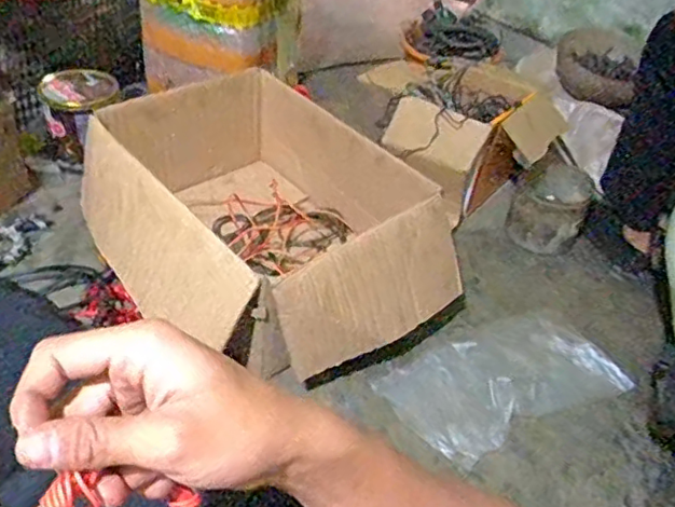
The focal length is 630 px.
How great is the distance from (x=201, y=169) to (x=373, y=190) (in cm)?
36.9

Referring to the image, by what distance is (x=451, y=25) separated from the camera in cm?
150.4

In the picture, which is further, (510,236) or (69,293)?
(510,236)

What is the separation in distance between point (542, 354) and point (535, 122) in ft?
1.72

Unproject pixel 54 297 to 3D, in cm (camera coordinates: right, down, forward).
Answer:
(-45.7, 7.0, 102.2)

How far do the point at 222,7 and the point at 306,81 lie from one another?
41.0 cm

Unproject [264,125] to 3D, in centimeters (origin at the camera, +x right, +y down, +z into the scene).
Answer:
(-14.6, -25.6, 126.6)

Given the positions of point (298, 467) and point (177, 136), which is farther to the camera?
point (177, 136)

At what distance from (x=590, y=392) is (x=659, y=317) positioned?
222 mm

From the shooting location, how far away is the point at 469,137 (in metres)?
1.15

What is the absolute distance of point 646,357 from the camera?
1.00 m

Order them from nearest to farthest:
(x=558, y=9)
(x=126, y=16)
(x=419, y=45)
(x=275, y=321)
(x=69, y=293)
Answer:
(x=275, y=321) → (x=69, y=293) → (x=126, y=16) → (x=419, y=45) → (x=558, y=9)

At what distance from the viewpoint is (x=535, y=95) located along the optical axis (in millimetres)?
1234

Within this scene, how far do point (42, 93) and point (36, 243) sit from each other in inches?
12.11

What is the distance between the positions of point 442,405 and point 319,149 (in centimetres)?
52.9

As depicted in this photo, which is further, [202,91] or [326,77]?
[326,77]

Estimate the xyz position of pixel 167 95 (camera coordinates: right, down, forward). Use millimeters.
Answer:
(-315, -293, 1173)

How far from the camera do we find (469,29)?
1458 mm

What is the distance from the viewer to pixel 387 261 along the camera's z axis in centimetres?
91.3

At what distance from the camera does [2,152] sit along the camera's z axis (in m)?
1.11

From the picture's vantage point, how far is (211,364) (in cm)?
28.4

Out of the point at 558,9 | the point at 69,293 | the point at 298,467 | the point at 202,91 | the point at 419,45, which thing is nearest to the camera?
the point at 298,467

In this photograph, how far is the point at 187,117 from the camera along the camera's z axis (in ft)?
3.96
